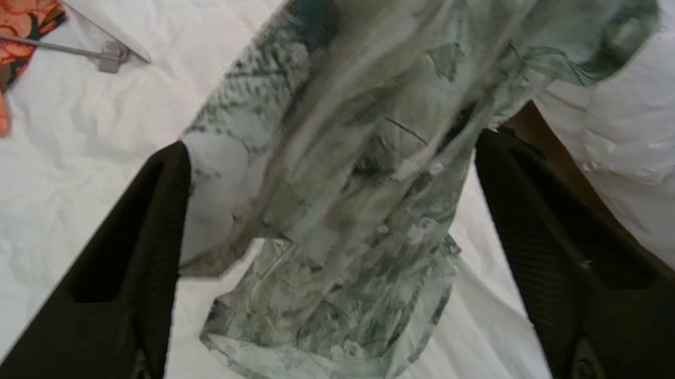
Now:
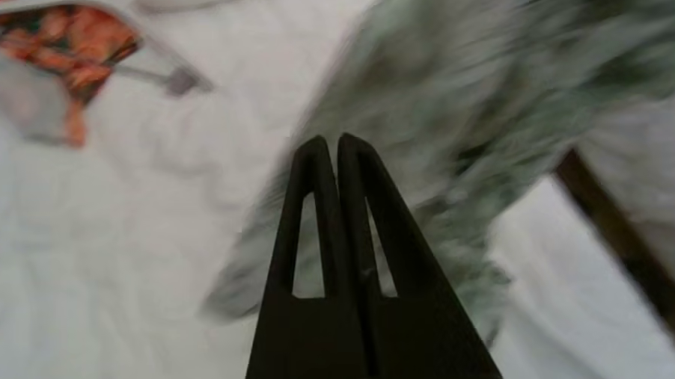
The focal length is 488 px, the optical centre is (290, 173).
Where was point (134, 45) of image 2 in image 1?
[59, 18]
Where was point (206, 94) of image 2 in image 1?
[142, 67]
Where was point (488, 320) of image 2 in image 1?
[439, 288]
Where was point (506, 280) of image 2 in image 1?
[457, 250]
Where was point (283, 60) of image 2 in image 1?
[223, 26]
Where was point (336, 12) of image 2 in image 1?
out of view
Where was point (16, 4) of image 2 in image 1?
out of view
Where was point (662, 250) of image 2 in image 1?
[610, 196]
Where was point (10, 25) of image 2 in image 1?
out of view
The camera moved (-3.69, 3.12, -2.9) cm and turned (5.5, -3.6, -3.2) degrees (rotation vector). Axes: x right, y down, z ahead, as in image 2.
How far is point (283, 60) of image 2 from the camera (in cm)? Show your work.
In image 1: (223, 26)
Lens distortion: small
Without the rotation = (223, 26) rotated by (-5.5, 3.6, 3.2) degrees = (262, 74)
Disparity in x = 262 - 283 = -21 px
Pixels from centre = 262 - 290 = -28 px
Depth = (focal length * move right - pixels from centre * move ahead) / disparity = (488 * (-3.69) - (-28) * (-2.9)) / (-21) = (-1800.72 - 81.2) / (-21) = -1881.92 / (-21) = 89.6 cm
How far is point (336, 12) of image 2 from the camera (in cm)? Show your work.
In image 1: out of view, so can't triangulate
Estimated depth ≈ 100.2 cm
